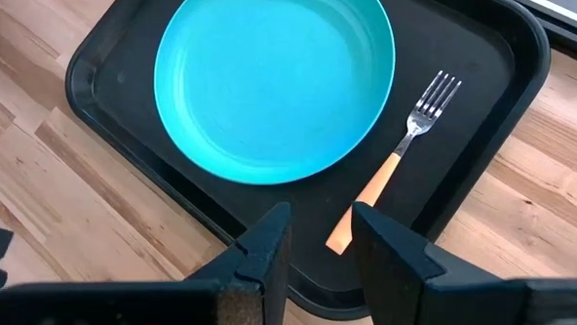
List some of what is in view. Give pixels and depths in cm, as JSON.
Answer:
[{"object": "fork", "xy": [374, 187], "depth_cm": 30.0}]

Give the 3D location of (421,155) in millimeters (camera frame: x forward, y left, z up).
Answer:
(311, -132, 7)

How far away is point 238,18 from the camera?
371 millimetres

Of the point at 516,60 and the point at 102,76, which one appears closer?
the point at 516,60

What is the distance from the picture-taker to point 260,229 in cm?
8.1

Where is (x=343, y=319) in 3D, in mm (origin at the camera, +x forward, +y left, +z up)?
(280, -49, -140)

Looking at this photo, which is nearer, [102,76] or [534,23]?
[534,23]

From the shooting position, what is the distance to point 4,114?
423 millimetres

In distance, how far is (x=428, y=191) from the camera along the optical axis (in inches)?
11.93

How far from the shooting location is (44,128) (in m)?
0.41

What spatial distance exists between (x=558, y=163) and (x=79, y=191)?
1.688ft

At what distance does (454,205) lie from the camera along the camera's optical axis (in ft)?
0.92

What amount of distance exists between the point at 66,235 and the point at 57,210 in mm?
34

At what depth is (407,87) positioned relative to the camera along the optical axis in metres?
0.33

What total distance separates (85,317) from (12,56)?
56.5 centimetres

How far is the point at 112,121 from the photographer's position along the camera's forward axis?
0.38m

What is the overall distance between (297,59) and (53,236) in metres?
0.36

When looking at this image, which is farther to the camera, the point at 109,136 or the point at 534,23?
the point at 109,136
